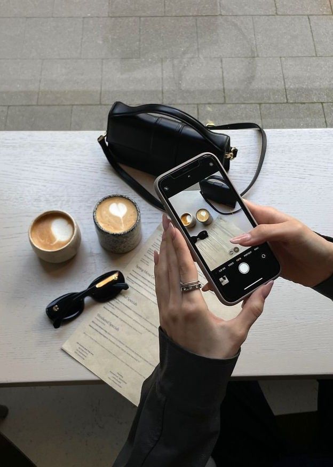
Prompt: In this picture, how far from the camera is the speckled ceramic cup seen at [117, 223] (millimeters)?
Response: about 965 mm

Prompt: Tell me if the black leather handbag is nearer to the camera than 500 mm. Yes or no?
Response: no

Prompt: What distance is there between the paper menu seen at [129, 327] and the surface at [6, 355] (millimeters)?
Response: about 191 mm

Prompt: Checking: how far is the speckled ceramic cup seen at [117, 223] from the black leather handbag seen at [164, 142] (millimeters)?
Response: about 157 mm

Prompt: camera to the black sunglasses seen at [77, 298] distance pls
[millimeters]
Response: about 947 mm

Prompt: depth from camera for the surface at [6, 355]
[millimeters]
Response: about 929 mm

